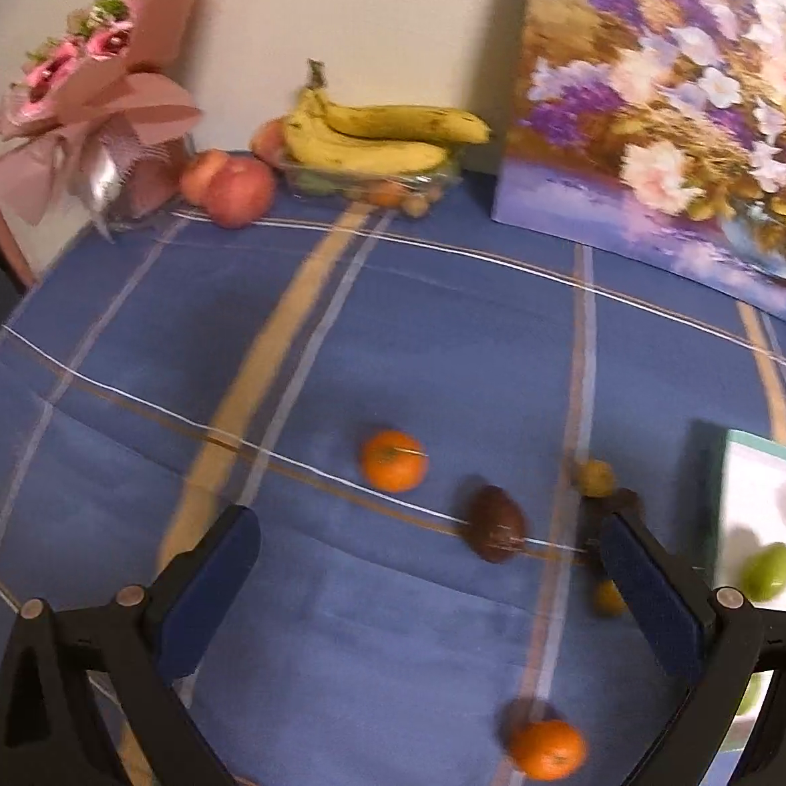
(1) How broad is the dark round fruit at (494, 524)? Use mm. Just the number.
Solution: 36
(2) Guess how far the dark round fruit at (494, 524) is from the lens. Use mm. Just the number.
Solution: 207
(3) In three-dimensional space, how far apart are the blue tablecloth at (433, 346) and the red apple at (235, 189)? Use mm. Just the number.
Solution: 254
